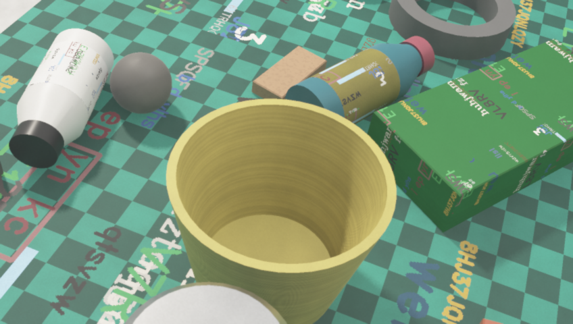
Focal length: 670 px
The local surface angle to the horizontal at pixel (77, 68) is 27°.
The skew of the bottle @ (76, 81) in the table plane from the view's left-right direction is 84°.
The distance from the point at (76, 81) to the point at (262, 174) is 0.141 metres.
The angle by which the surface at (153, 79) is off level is 49°.
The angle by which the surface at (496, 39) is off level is 90°.
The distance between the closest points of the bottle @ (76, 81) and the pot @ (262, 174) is 0.099 metres.
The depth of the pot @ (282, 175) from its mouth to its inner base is 0.080 metres.
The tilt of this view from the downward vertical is 44°.
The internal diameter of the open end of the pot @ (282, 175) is 0.107 metres.
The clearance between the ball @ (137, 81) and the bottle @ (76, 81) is 0.004 metres.
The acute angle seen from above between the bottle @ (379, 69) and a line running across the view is 42°.
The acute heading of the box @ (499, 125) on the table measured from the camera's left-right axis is 34°.
